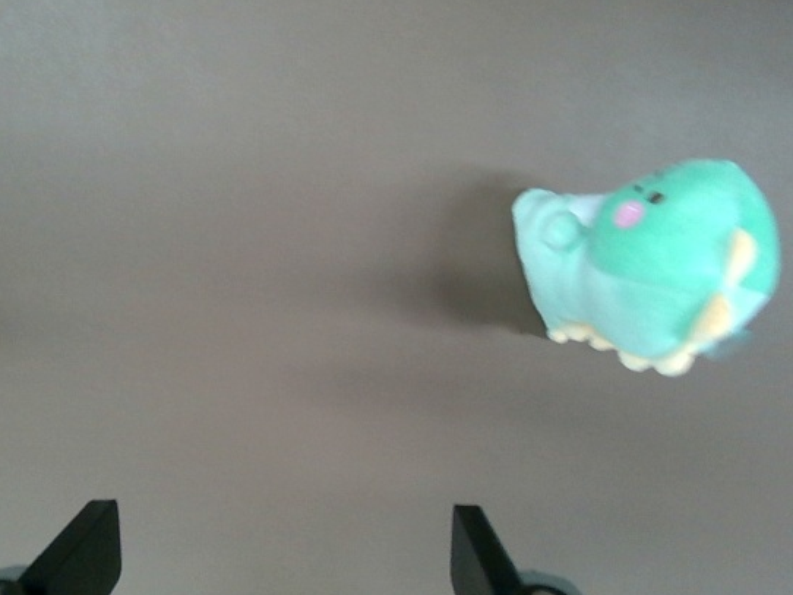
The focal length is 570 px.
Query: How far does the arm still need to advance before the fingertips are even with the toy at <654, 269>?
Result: Roughly 6.8 in.
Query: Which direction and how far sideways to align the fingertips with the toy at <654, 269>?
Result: For the toy at <654, 269>: 8.0 in to the right.
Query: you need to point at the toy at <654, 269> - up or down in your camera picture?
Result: Head up to aim at the toy at <654, 269>.
